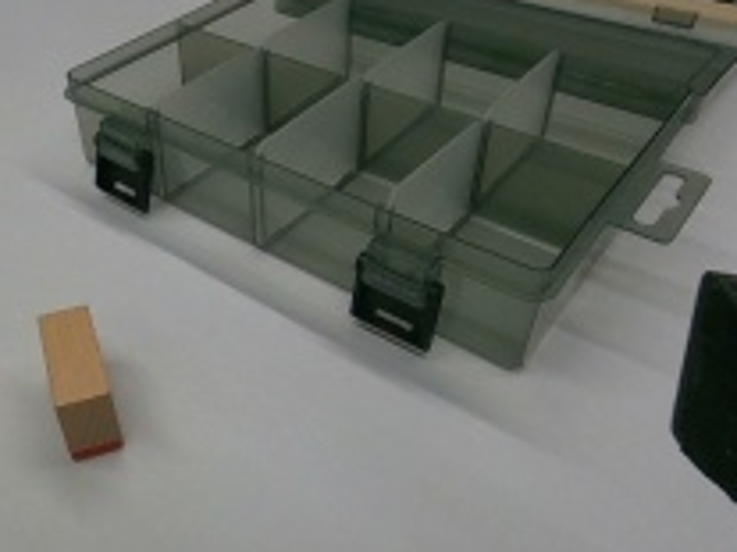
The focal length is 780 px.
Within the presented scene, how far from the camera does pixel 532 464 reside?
0.219 metres

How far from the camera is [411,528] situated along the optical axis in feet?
0.656

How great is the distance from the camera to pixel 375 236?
0.234 m

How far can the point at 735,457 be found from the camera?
0.284 ft

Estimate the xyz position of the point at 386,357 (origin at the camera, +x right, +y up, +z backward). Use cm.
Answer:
(0.4, -2.5, -24.3)

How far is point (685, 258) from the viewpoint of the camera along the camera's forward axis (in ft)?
0.951

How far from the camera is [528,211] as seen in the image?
11.16 inches

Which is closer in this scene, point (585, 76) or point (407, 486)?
point (407, 486)

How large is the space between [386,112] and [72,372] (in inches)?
6.05

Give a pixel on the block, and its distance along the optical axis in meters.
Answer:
(76, 382), 0.193 meters

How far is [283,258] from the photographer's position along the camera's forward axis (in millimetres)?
272

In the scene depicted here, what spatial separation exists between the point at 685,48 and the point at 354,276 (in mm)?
247

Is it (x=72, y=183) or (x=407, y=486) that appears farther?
(x=72, y=183)

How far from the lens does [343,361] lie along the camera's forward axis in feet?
0.786

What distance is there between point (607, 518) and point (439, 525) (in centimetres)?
4.2

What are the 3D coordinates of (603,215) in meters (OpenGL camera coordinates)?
(0.066, 0.018, -0.238)

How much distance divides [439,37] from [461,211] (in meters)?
0.086
